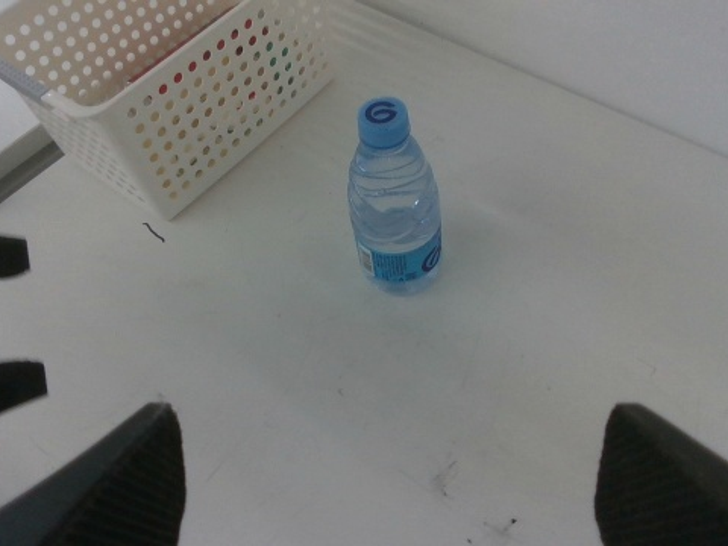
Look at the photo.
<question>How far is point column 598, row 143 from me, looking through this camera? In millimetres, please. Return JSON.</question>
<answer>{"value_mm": 609}</answer>
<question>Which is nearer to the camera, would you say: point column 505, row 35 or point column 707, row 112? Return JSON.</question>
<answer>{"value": "point column 707, row 112"}</answer>
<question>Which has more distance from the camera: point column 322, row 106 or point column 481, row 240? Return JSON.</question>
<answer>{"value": "point column 322, row 106"}</answer>
